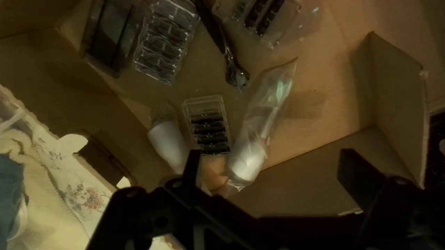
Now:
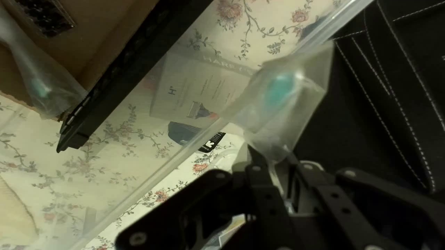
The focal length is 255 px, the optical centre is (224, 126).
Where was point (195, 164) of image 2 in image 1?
out of view
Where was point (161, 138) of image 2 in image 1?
out of view
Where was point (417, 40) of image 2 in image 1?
out of view
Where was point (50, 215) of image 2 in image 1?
out of view
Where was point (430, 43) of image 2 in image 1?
out of view
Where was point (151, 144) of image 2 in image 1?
out of view
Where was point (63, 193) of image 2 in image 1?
out of view
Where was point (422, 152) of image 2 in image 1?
out of view
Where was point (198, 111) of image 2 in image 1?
out of view
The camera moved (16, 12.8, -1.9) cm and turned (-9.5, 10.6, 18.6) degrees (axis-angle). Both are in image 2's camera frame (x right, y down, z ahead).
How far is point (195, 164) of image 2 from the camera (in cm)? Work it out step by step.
Match in image 1: out of view, so can't triangulate
Estimated depth ≈ 53.8 cm
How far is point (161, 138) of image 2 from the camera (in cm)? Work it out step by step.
Match in image 1: out of view, so can't triangulate
Estimated depth ≈ 48.0 cm
